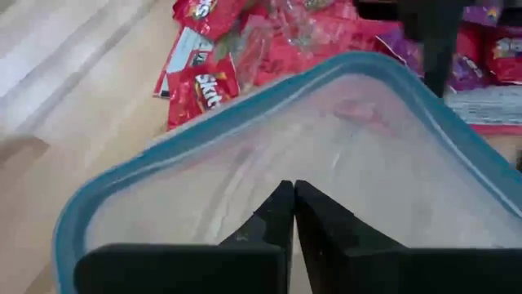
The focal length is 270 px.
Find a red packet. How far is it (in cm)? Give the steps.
Position in the image: (192, 97)
Edge pixels: (169, 101), (235, 78)
Size in pixels = √((235 - 169)² + (101 - 78)²) = 70 px
Real size ≈ 5.0 cm
Depth = focal length × real size / size in pixels = 270 × 5.0 / 70 = 19.3 cm
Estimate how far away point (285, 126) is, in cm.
18.9
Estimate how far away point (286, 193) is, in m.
0.090
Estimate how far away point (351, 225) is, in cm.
6.7
